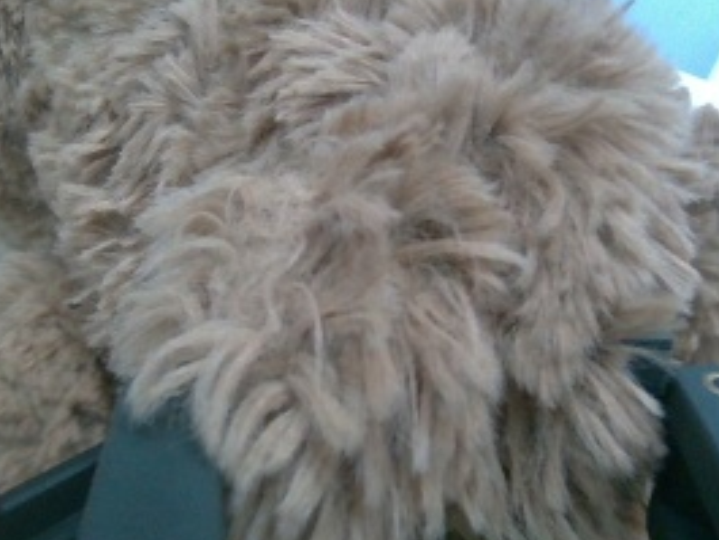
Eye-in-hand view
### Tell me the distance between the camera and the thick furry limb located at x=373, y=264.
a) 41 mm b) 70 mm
b) 70 mm

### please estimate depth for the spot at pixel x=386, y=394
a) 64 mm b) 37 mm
a) 64 mm

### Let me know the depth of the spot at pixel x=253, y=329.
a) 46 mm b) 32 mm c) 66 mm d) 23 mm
c) 66 mm

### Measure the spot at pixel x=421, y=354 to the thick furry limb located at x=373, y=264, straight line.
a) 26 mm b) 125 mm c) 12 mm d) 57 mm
c) 12 mm

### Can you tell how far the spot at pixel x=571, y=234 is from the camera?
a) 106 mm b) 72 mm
b) 72 mm

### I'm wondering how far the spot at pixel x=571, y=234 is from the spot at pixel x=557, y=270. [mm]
5 mm

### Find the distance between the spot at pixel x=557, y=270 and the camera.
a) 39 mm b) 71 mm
b) 71 mm

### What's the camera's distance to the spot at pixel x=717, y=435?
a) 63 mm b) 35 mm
a) 63 mm

